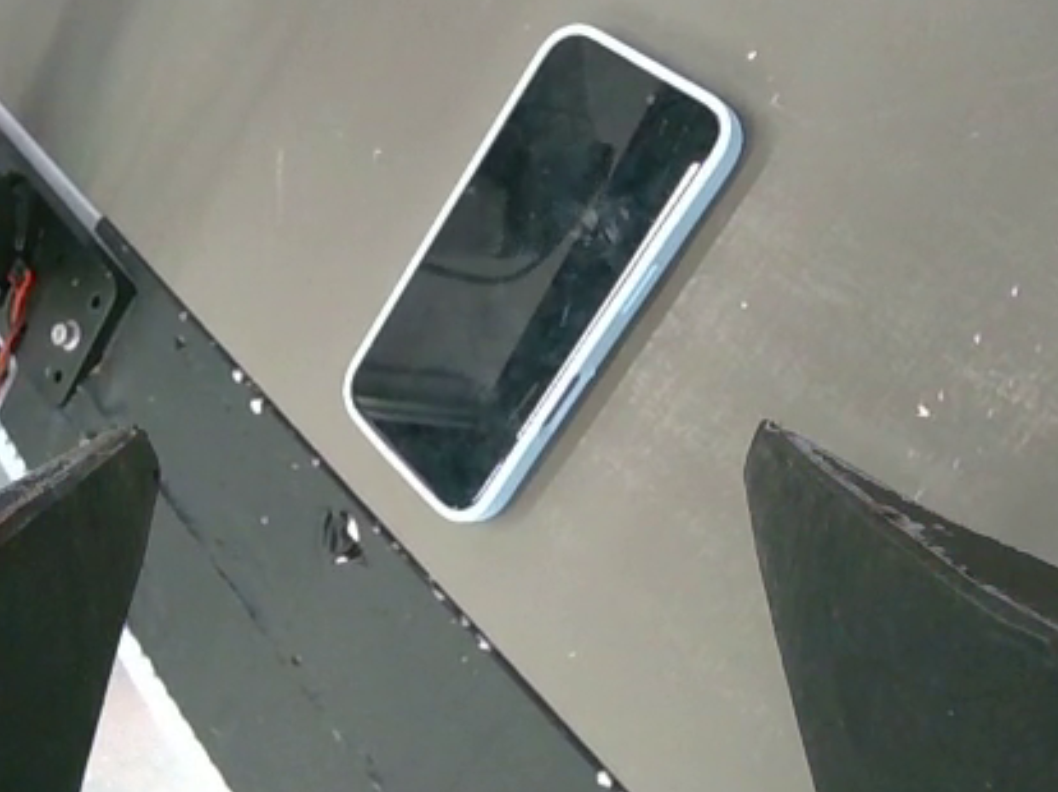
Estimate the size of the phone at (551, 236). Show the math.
Actual size ≈ 15.1 cm
Edges: (397, 469), (663, 69)
Size in pixels = √((663 − 397)² + (469 − 69)²) = 480 px
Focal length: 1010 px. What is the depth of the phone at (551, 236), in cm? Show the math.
Depth = focal length × actual size / size in pixels = 1010 × 15.1 / 480 = 31.8 cm
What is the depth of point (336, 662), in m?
0.343
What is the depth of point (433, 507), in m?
0.333
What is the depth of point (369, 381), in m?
0.343
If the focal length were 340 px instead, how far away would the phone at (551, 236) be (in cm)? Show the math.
Depth = focal length × actual size / size in pixels = 340 × 15.1 / 480 = 10.7 cm
